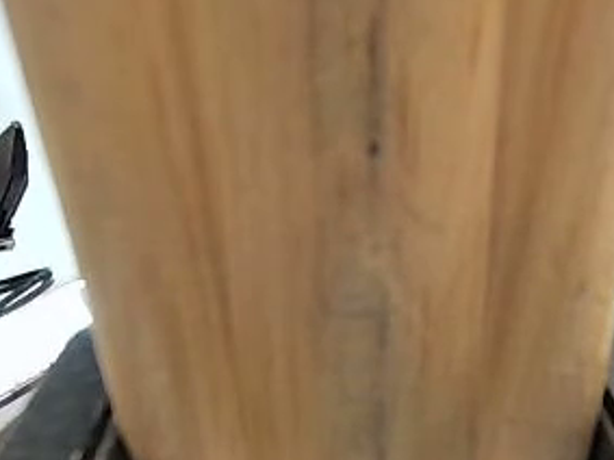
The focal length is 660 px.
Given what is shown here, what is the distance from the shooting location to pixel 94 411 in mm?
63

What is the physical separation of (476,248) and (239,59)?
0.023m

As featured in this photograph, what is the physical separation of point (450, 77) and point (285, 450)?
0.116 ft

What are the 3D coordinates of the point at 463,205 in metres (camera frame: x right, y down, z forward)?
(0.012, -0.002, 0.051)

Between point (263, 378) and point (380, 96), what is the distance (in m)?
0.026

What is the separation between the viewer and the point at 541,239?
2.05 inches

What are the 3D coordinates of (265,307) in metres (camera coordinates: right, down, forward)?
(-0.003, 0.006, 0.054)

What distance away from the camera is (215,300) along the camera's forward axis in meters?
0.055

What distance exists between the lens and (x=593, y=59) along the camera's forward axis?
1.90 inches

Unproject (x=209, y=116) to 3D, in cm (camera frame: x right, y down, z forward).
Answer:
(-0.7, -0.8, 5.0)

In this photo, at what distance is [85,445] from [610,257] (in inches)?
1.93

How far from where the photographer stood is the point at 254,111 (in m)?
0.049

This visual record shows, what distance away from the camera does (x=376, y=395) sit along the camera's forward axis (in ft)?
0.184

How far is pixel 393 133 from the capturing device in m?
0.049

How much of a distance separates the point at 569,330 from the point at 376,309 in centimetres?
1.7

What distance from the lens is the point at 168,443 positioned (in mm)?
60

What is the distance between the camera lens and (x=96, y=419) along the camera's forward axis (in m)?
0.062
